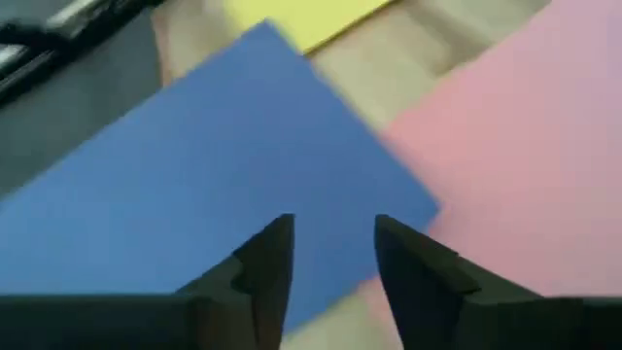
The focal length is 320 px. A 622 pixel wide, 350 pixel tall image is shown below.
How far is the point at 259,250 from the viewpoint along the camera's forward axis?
7.5cm

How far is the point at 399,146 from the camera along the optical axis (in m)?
0.188

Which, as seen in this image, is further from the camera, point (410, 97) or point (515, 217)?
point (410, 97)

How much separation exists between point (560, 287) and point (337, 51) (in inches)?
7.99

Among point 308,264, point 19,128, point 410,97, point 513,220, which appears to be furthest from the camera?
point 19,128

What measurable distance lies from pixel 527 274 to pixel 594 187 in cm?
5.2

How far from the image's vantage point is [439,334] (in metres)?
0.066

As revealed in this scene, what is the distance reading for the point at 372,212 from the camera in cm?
17.3

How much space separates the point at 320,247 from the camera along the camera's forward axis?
175 millimetres

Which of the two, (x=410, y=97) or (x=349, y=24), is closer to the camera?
(x=410, y=97)

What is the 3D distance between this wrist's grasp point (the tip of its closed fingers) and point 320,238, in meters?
0.070

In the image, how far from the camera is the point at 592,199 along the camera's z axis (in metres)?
0.140

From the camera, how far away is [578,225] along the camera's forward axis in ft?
0.452

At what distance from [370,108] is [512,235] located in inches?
4.34

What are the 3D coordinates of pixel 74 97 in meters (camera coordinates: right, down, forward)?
(-0.266, -0.089, 0.356)

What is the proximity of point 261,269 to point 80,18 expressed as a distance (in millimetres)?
459

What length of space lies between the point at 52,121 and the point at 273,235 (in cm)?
39.0

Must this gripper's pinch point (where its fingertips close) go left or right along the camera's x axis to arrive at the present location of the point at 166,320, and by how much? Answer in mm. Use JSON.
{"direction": "left", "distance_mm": 26}

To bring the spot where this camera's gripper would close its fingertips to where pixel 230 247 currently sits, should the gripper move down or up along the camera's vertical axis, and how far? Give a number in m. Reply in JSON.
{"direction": "down", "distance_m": 0.025}

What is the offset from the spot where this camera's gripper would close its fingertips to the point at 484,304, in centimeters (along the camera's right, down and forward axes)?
(1.8, 0.3, -5.7)

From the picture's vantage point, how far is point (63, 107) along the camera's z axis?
0.354 metres

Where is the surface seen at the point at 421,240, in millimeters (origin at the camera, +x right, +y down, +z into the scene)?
(29, 16, 81)

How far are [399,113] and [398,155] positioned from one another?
0.031 metres

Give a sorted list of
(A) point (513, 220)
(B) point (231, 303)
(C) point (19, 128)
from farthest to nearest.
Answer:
(C) point (19, 128) → (A) point (513, 220) → (B) point (231, 303)

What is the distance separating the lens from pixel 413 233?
8.5 centimetres

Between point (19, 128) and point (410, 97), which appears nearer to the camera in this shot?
point (410, 97)

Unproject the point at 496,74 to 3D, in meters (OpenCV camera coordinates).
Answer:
(0.112, -0.061, 0.188)
